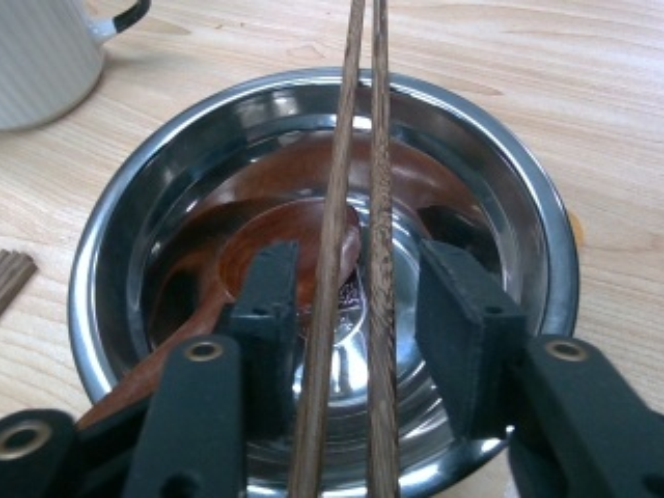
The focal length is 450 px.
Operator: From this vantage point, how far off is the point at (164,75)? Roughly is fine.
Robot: 0.24 meters
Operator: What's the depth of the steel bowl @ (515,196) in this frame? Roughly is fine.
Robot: 0.13 meters
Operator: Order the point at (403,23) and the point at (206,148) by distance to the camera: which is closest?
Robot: the point at (206,148)
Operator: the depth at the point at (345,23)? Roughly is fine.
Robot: 0.25 meters
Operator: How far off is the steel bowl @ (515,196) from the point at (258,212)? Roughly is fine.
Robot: 0.09 meters
